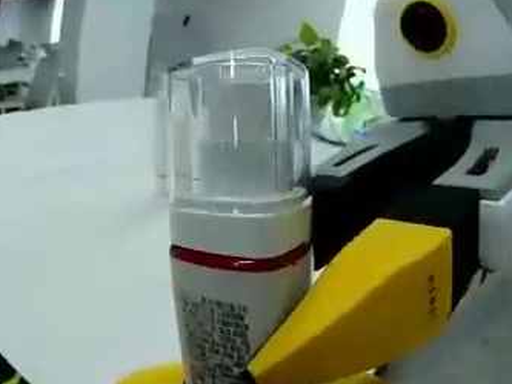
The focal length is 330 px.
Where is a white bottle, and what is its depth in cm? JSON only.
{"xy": [240, 117], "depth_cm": 5.7}
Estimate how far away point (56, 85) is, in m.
1.61
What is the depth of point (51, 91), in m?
1.58
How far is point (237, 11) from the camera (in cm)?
266.7
